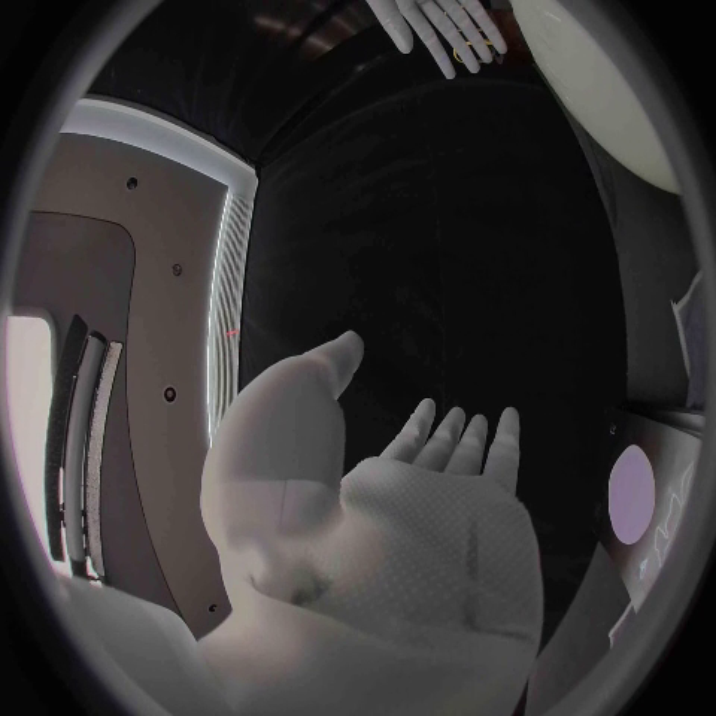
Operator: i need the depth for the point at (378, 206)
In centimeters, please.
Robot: 67.9 cm.
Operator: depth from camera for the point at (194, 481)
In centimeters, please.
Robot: 101.8 cm.
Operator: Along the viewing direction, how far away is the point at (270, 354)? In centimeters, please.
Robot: 105.1 cm.
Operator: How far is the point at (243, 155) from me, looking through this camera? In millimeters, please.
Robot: 1115 mm.
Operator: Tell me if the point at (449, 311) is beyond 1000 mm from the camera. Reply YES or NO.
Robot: NO.
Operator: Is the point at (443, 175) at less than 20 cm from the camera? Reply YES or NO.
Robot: NO.
